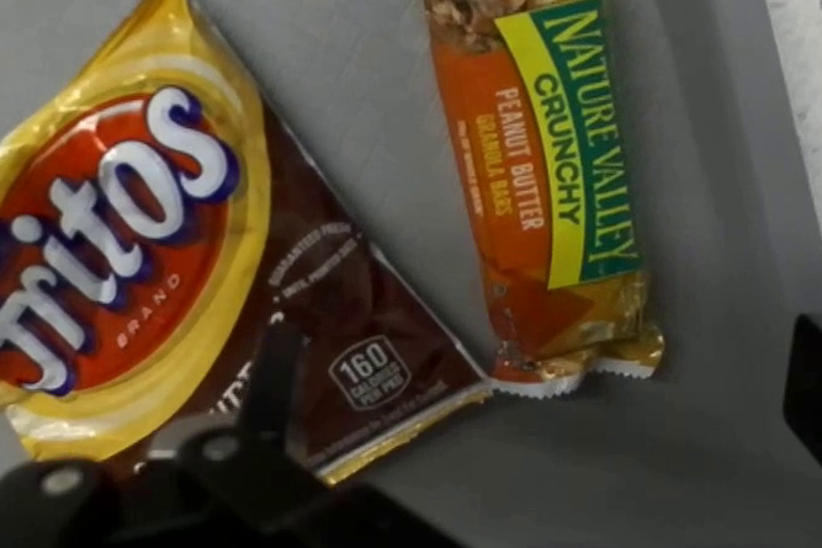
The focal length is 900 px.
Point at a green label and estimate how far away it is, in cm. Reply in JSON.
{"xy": [552, 33], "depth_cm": 20.6}
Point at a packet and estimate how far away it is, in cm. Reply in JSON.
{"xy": [88, 271], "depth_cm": 22.3}
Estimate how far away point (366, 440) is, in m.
0.240
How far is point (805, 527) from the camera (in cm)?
26.5
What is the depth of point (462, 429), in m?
0.259
